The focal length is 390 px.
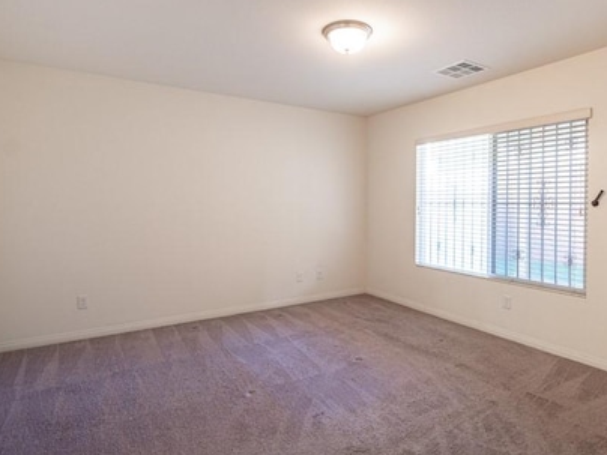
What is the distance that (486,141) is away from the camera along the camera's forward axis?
3816 mm

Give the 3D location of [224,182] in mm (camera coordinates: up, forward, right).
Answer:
(527, 4471, -881)

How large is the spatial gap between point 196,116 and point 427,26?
8.71ft

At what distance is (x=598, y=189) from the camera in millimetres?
2906

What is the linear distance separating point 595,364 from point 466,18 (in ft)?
9.24

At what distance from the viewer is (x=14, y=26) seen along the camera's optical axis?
275 centimetres

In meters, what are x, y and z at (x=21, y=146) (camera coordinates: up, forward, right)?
(0.72, 3.53, -2.45)

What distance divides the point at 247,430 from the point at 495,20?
2.99m

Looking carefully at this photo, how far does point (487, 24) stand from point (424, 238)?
264 centimetres

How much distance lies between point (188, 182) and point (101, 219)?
907 mm

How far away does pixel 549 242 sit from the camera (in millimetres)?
3309

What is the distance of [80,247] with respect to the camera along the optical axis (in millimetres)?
3807

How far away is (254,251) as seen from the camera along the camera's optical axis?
15.4 ft

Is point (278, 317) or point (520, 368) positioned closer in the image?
point (520, 368)

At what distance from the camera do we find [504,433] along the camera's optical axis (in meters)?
2.18

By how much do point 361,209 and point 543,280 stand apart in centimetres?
259

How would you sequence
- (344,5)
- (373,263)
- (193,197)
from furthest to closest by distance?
(373,263) > (193,197) > (344,5)

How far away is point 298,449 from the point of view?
6.94 ft

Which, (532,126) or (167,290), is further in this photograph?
(167,290)

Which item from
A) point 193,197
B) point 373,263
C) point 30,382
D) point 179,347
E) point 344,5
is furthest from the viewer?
point 373,263

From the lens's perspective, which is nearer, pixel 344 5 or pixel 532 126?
pixel 344 5

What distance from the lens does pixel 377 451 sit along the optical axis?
6.81ft

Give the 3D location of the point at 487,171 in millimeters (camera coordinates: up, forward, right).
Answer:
(575, 3821, 1892)
